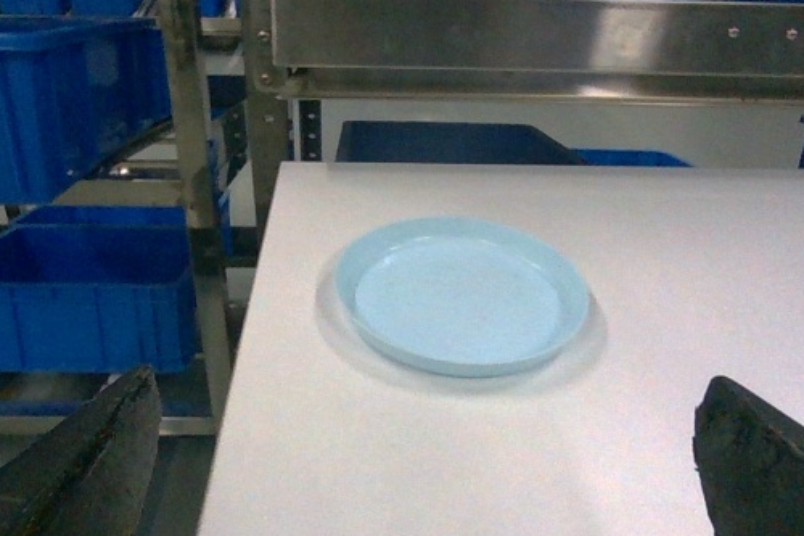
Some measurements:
The lateral move that lines the hand up with the pale blue plate at column 463, row 296 is 5.6 cm to the right.
The distance from the camera to the pale blue plate at column 463, row 296 comes out to 48.3 cm.
